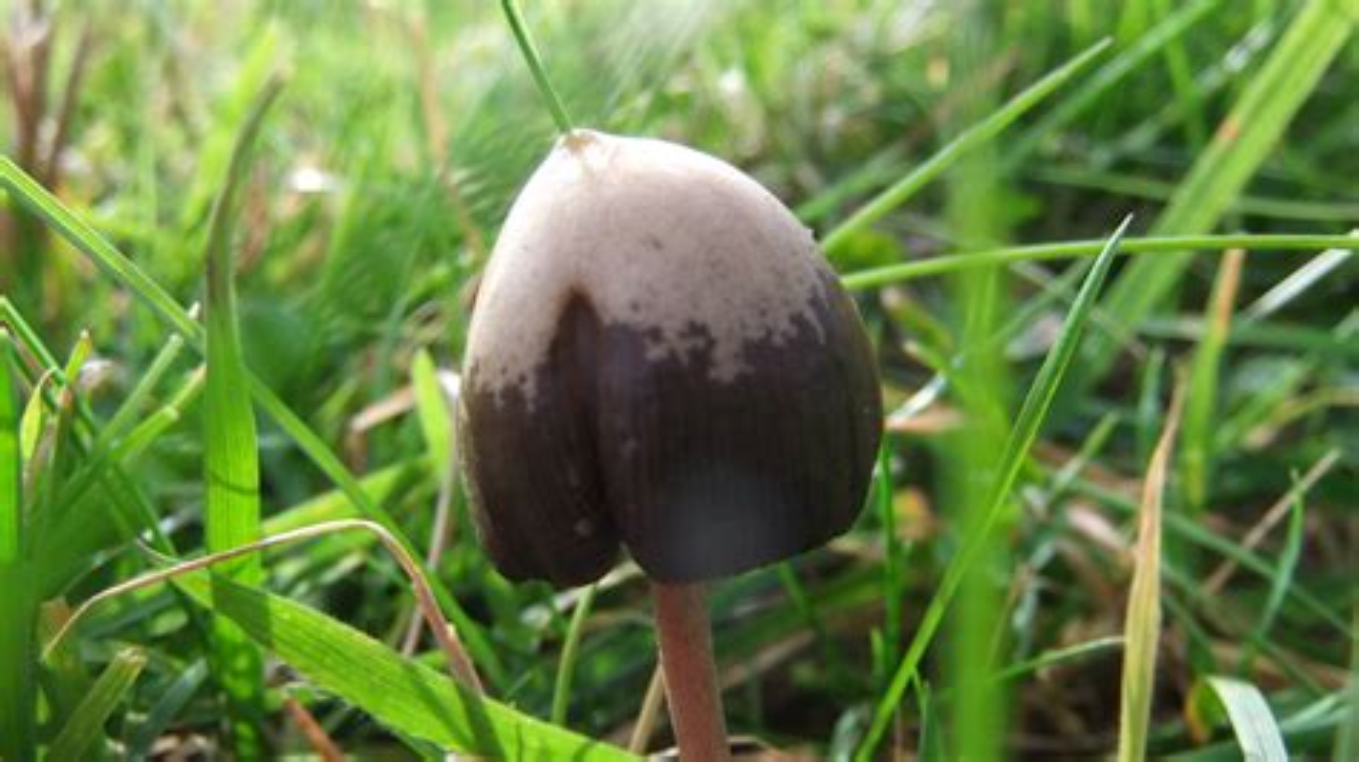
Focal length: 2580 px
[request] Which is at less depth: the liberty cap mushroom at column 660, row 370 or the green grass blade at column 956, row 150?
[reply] The liberty cap mushroom.
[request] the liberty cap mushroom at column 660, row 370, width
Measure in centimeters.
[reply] 1.6 centimetres.
